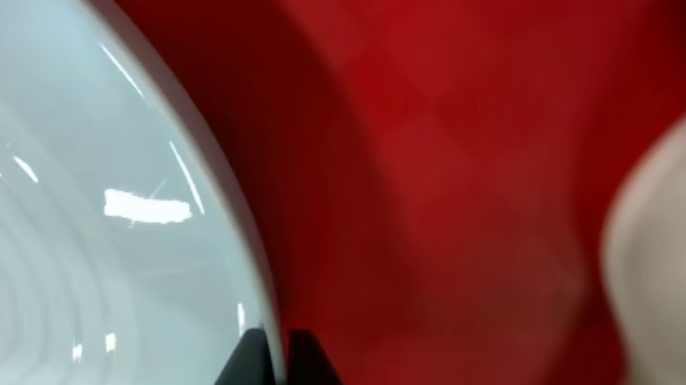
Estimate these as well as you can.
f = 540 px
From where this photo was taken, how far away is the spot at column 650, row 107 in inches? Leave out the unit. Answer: 3.1
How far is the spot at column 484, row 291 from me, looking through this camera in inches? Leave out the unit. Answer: 3.8
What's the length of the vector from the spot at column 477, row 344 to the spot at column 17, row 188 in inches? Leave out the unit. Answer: 3.5
